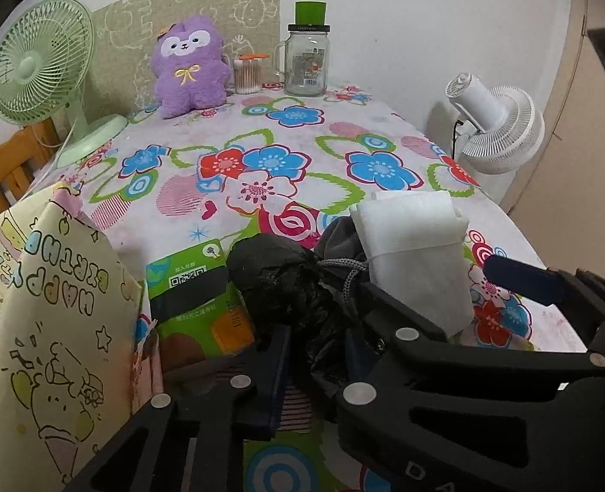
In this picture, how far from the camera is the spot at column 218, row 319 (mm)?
I'd say 123 mm.

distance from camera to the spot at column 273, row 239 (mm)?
The camera is 136 mm from the spot at column 273, row 239.

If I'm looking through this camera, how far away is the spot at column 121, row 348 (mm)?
I'd estimate 111 mm.

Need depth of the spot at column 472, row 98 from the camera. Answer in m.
Its depth is about 0.452 m.

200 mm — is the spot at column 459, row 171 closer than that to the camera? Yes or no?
No.

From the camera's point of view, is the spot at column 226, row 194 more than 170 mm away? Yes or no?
Yes.

